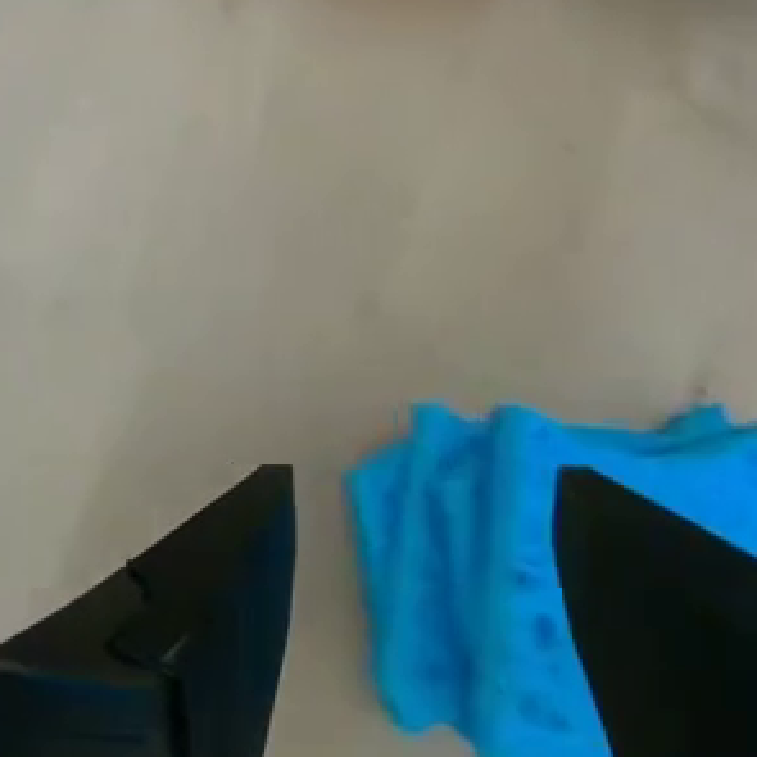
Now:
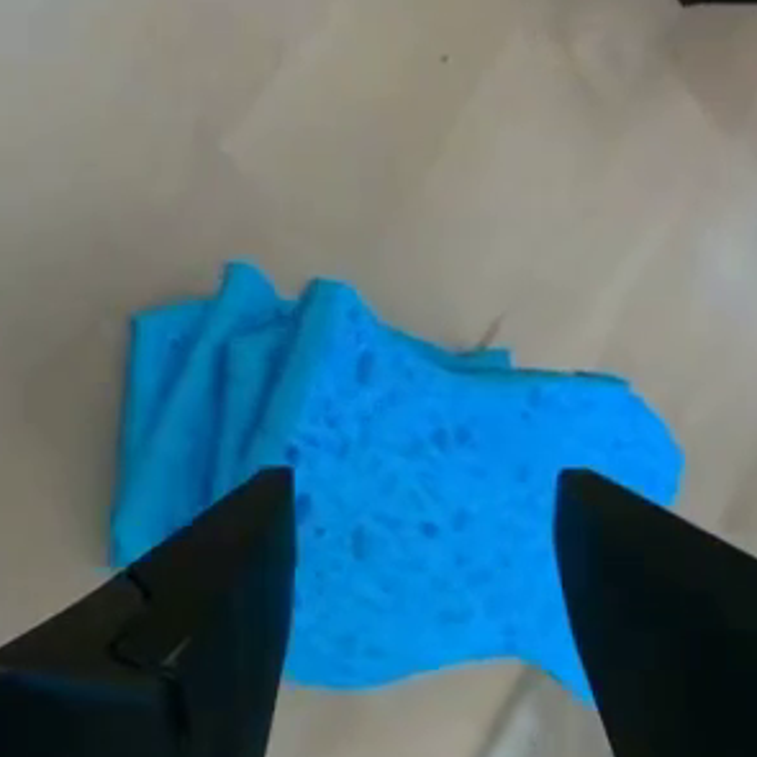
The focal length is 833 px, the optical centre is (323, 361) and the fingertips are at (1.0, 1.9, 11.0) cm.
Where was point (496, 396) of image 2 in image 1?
[709, 466]
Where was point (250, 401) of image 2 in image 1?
[470, 535]
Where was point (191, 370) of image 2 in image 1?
[409, 515]
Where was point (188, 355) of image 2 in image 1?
[403, 501]
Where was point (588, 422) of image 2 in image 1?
out of view
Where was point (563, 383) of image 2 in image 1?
out of view
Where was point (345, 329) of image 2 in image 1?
[536, 449]
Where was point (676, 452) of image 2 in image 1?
out of view
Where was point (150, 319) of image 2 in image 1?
[361, 474]
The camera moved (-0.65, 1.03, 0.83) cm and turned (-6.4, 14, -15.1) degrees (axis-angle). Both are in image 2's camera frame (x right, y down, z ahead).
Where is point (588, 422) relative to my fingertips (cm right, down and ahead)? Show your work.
Same point in image 1: out of view, so can't triangulate
Estimated depth ~ 16.7 cm
Right of the camera = (x - centre x) * depth / focal length = (588 - 323) * 16.7 / 833 = 5.3 cm
Down from the camera = (y - centre y) * depth / focal length = (422 - 361) * 16.7 / 833 = 1.2 cm
From the fingertips = (right, down, depth) - fingertips = (5.3, 1.2, 16.7) - (1.0, 1.9, 11.0) = (4.3, -0.7, 5.7) cm
Is that point where the fingertips would close? no
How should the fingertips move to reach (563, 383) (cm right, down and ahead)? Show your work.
Same point in image 1: out of view, so can't triangulate
Estimated depth ~ 16.3 cm
Right of the camera = (x - centre x) * depth / focal length = (563 - 323) * 16.3 / 833 = 4.7 cm
Down from the camera = (y - centre y) * depth / focal length = (383 - 361) * 16.3 / 833 = 0.4 cm
From the fingertips = (right, down, depth) - fingertips = (4.7, 0.4, 16.3) - (1.0, 1.9, 11.0) = (3.7, -1.5, 5.3) cm
Is that point where the fingertips would close? no
